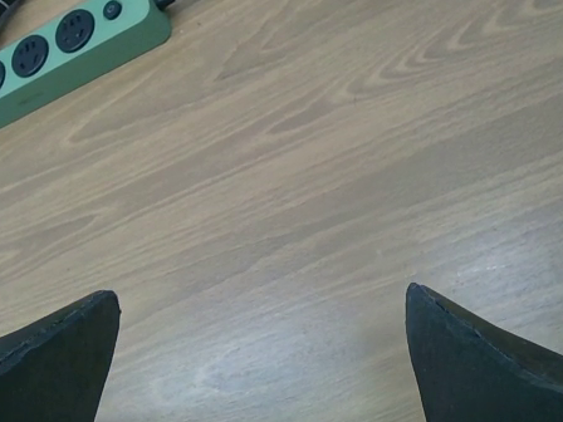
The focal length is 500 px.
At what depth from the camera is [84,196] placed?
14.74 inches

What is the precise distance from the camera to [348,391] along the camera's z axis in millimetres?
272

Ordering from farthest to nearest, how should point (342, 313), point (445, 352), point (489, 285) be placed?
1. point (342, 313)
2. point (489, 285)
3. point (445, 352)

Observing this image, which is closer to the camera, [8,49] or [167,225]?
[167,225]

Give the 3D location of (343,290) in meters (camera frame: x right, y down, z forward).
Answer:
(0.036, 0.047, 0.289)

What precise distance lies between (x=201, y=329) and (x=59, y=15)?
1.018 feet

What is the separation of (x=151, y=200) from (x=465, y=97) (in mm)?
217

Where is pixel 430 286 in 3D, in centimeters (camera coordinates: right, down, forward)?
(8.2, 4.2, 27.4)

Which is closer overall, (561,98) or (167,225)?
(561,98)

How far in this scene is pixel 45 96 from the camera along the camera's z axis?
40.5 cm

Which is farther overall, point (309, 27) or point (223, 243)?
point (309, 27)

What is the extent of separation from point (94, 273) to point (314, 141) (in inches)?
7.13

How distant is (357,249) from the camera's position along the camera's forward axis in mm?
293

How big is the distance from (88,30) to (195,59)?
0.08 meters

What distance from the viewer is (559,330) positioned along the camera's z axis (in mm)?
247

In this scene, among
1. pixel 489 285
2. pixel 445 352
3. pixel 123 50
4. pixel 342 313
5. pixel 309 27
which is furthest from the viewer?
pixel 123 50

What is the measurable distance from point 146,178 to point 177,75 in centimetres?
8.2

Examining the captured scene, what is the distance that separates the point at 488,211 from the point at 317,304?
109mm

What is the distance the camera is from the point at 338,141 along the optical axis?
316mm

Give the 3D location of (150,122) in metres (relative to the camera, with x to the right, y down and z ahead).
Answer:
(-0.098, -0.066, 0.372)

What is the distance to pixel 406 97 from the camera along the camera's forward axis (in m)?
0.31

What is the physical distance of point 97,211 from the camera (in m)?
0.37

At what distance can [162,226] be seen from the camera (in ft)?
1.13
